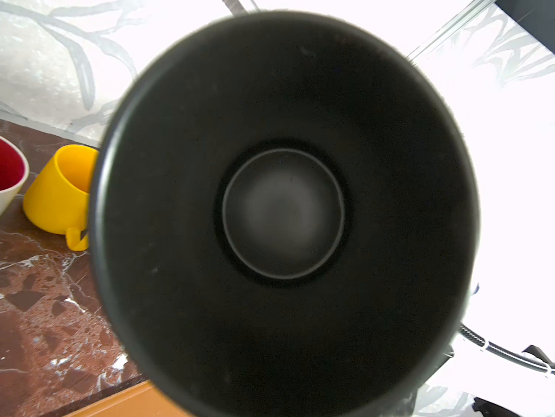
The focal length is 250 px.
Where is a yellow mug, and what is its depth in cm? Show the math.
Pixel: (55, 203)
Endpoints: (54, 233), (63, 146)
Size in pixels = √((63 − 54)² + (233 − 146)²) = 87 px
Physical size ≈ 11.1 cm
Distance = focal length × physical size ÷ size in pixels = 250 × 11.1 ÷ 87 = 31.9 cm
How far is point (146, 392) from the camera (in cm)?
33.2
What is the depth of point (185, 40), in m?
0.06
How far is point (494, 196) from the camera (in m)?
0.69
